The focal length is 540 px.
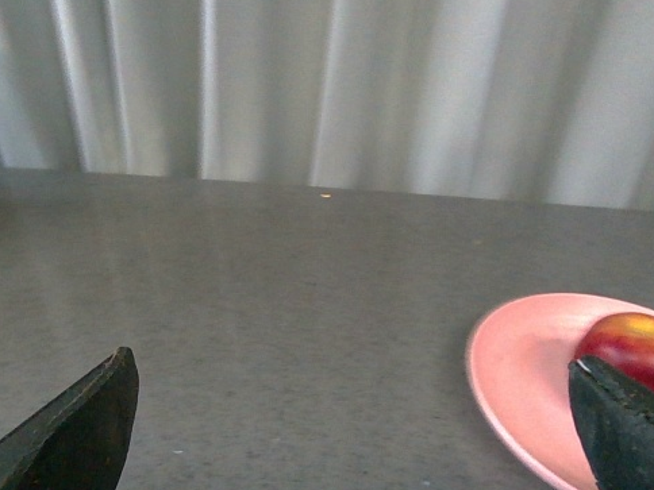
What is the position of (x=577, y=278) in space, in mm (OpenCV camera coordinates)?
(262, 36, 575)

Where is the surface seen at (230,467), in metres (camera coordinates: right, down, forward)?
(-0.065, 0.150, 0.356)

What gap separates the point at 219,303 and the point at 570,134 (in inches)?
19.53

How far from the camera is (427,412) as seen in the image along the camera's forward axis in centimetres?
40.7

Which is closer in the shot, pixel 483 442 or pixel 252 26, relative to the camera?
pixel 483 442

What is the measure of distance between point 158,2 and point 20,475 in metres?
0.679

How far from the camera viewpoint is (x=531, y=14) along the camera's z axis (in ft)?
2.038

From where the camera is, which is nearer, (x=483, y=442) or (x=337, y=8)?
(x=483, y=442)

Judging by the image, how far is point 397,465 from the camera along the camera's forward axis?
1.197 ft

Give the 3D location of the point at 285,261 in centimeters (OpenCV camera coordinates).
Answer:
(-4.5, 1.8, 58.6)

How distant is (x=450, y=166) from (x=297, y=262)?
0.263 m

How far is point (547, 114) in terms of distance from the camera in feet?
2.274

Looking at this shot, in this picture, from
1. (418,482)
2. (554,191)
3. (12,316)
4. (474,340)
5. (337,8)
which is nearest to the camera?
(418,482)

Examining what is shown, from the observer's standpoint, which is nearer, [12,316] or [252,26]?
[12,316]

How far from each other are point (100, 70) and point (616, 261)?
665 millimetres

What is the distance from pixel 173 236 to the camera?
62.7cm

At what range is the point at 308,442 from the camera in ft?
1.240

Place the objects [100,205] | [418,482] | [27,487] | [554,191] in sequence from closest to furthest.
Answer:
[27,487] < [418,482] < [100,205] < [554,191]

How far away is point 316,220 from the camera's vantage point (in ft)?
2.200

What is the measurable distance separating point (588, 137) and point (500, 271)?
0.248 metres

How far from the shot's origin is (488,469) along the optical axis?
366 millimetres

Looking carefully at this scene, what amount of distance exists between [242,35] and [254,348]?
38.2cm

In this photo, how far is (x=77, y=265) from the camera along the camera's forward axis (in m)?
0.570
